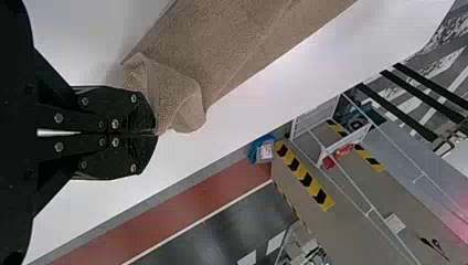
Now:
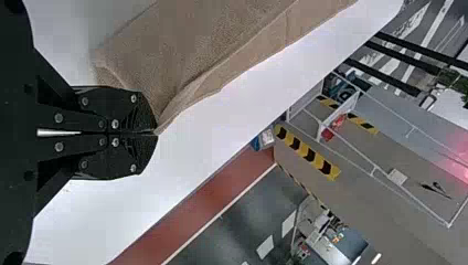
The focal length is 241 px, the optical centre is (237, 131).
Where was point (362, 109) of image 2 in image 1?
[371, 143]
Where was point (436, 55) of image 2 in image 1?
[462, 103]
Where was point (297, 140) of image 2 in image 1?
[296, 161]
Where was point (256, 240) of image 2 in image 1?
[239, 251]
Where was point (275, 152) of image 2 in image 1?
[272, 169]
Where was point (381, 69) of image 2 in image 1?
[400, 105]
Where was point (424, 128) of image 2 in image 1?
[434, 177]
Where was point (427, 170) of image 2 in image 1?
[430, 224]
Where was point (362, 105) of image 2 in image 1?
[372, 139]
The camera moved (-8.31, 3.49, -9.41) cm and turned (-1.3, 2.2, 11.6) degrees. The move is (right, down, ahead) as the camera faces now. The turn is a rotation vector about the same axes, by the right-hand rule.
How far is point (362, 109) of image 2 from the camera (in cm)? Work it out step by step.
Match in image 1: (371, 143)
Lens distortion: small
With the camera's turn undone = (371, 143) rotated by (1.3, -2.2, -11.6) degrees = (358, 112)
Shift in x = 358 − 362 = -4 px, too small to triangulate
Estimated depth ≈ 260.7 cm
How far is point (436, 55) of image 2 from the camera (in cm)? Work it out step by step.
Match in image 1: (462, 103)
Lens distortion: small
With the camera's turn undone = (462, 103) rotated by (1.3, -2.2, -11.6) degrees = (436, 56)
Shift in y = 56 − 55 = 1 px, too small to triangulate
Estimated depth ≈ 180.8 cm
